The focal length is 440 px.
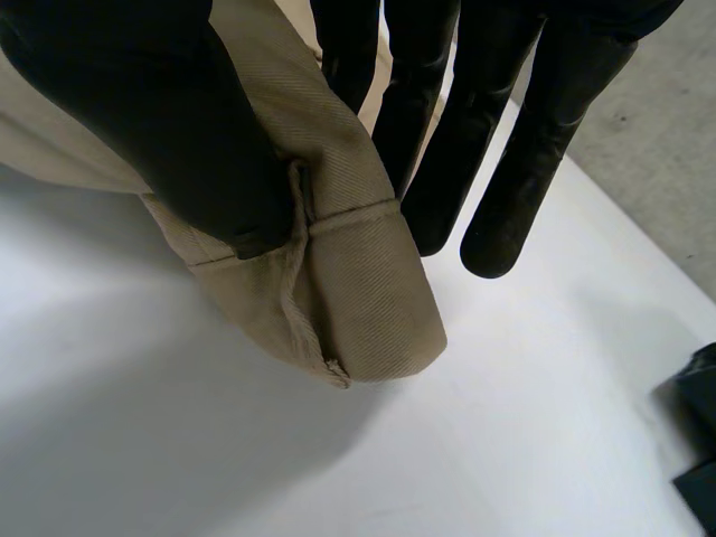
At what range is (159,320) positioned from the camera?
0.15 meters

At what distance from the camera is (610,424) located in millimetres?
247

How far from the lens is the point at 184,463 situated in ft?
0.41

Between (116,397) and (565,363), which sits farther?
(565,363)

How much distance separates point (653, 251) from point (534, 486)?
476mm

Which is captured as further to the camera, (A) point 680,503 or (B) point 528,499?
(A) point 680,503

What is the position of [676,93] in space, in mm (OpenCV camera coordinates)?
(388, -207, 526)

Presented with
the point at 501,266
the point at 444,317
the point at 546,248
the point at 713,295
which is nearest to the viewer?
the point at 501,266

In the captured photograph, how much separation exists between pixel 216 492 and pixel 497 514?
11.0 cm

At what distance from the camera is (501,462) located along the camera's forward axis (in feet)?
0.61

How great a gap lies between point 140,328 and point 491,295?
0.641ft

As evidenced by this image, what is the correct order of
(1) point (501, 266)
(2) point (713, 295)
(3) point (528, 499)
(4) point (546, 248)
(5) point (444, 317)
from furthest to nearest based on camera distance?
(2) point (713, 295) > (4) point (546, 248) > (5) point (444, 317) > (3) point (528, 499) > (1) point (501, 266)

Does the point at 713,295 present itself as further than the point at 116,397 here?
Yes

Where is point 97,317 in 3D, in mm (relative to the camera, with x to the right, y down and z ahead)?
(-80, 16, 136)

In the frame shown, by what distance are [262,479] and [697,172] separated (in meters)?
0.62

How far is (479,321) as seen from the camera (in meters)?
0.24

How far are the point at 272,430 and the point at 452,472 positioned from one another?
75 mm

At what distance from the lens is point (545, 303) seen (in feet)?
0.97

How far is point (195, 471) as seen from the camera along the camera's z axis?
0.408 ft

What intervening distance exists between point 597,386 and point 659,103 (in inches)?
17.71

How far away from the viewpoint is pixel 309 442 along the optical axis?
0.484 ft

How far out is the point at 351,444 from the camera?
155mm

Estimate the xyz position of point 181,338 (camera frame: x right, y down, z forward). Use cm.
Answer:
(-5.8, 2.5, 14.7)
